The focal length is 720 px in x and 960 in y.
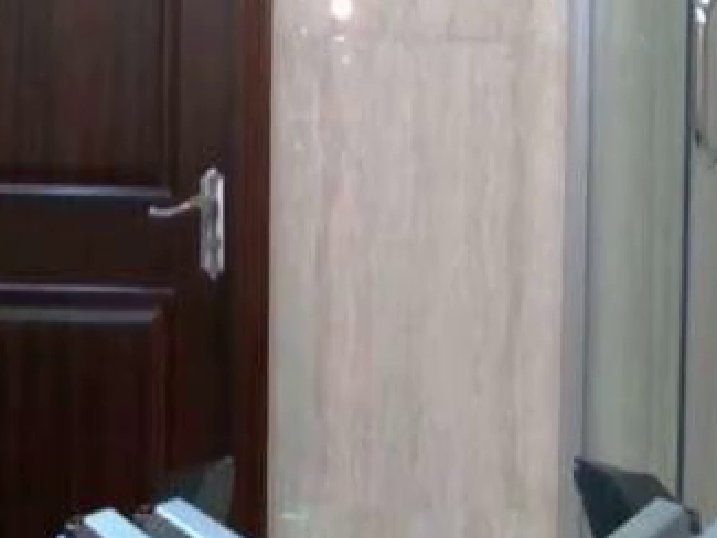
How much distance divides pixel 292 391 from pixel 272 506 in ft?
0.50

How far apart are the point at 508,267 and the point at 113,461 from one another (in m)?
0.77

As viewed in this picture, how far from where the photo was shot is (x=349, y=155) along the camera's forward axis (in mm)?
1238

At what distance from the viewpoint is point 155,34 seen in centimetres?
132.5

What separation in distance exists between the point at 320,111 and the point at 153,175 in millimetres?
337

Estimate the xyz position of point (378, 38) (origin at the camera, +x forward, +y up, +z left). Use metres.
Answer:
(1.237, 0.301, -0.035)

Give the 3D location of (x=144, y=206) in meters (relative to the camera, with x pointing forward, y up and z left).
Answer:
(1.330, 0.088, 0.395)

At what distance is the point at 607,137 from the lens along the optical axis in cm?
121.8

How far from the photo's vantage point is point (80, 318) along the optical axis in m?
1.33

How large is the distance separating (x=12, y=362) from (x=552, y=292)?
0.98 meters

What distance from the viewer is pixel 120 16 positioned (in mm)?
1324

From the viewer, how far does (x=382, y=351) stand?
4.081 feet

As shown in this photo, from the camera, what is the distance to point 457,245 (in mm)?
1244

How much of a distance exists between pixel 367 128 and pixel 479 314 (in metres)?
0.31

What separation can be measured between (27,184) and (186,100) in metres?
0.31

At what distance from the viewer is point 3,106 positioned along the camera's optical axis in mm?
1322

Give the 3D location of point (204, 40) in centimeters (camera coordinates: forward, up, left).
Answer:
(132.5, 31.9, 28.5)

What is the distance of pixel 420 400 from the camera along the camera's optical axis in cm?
124.6
